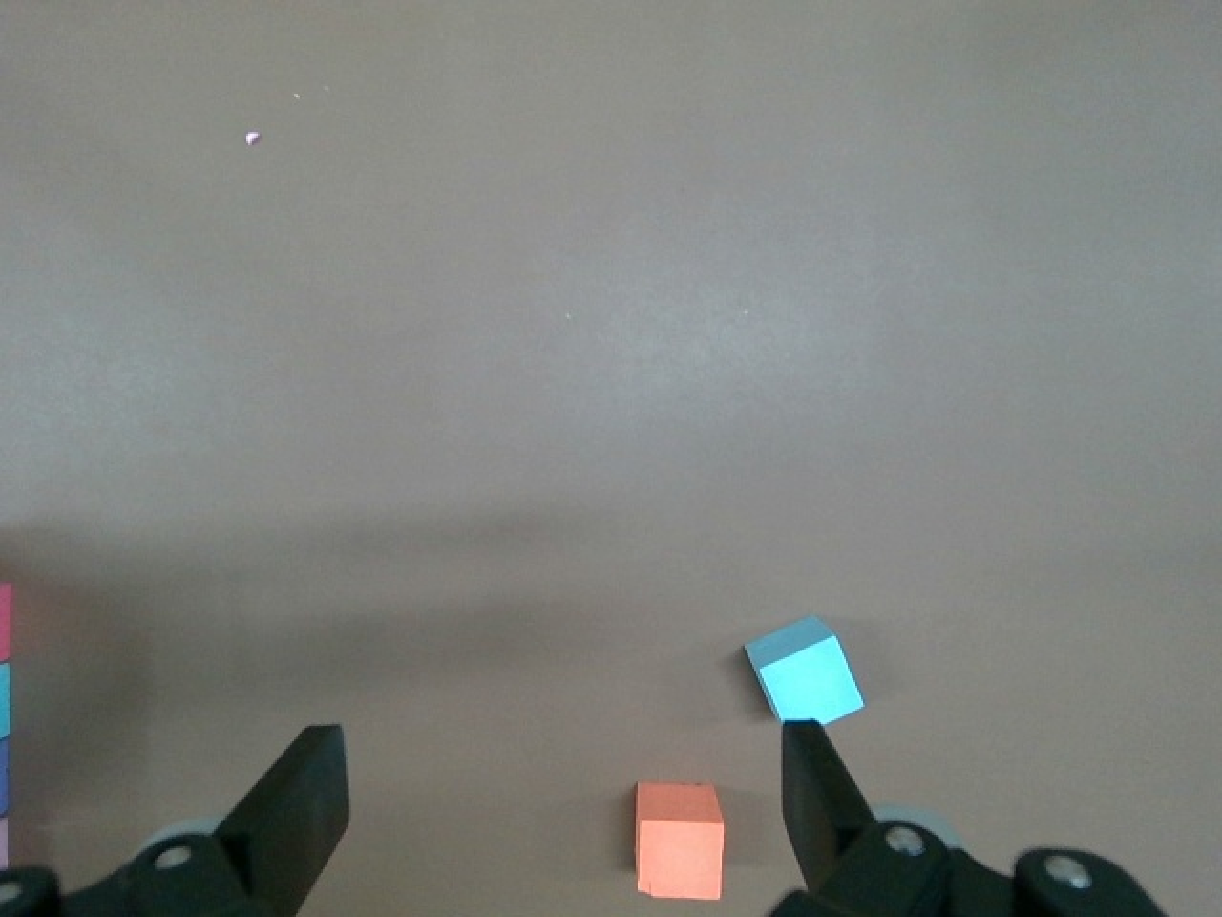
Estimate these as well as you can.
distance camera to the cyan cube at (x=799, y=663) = 21 inches
